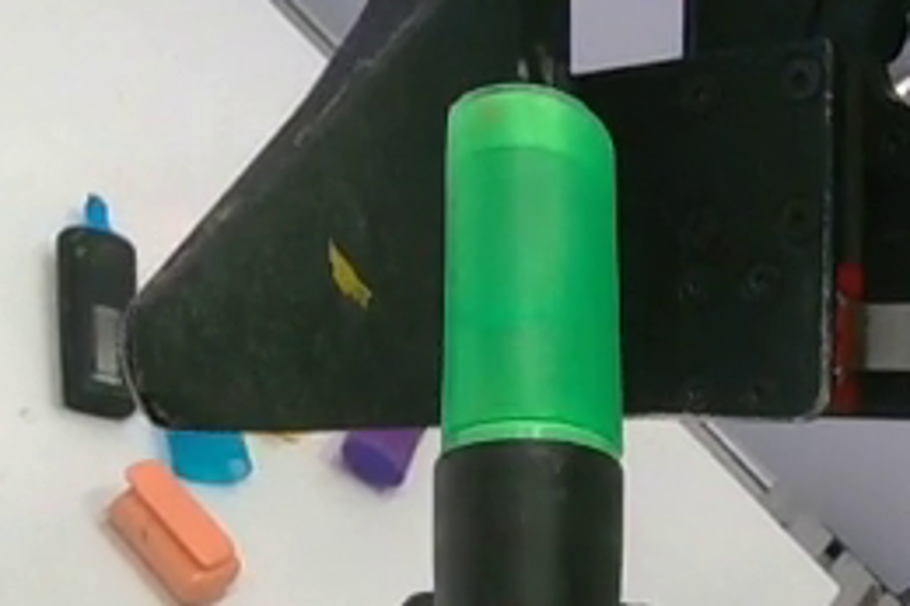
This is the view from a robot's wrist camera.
(1) How wide do my fingers need to spread to hold the green pen cap @ (533, 320) in cm?
Solution: 1.6
(2) Depth of the blue cap @ (215, 460) from the viewer in cm?
Solution: 45.1
